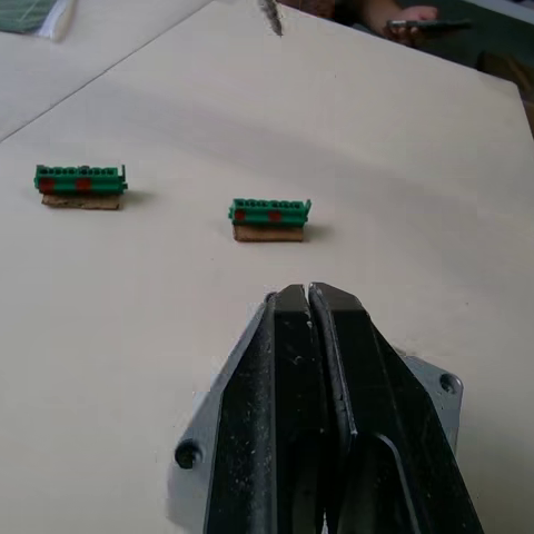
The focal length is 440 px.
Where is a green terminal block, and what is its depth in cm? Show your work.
Pixel: (52, 180)
Edge pixels: (35, 179), (125, 179)
Apparent size = 125 − 35 = 90 px
Actual size ≈ 4.7 cm
Depth = focal length × actual size ÷ apparent size = 440 × 4.7 ÷ 90 = 23.0 cm
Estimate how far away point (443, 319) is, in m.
0.252
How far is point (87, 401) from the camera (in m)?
0.174
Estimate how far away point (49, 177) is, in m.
0.234
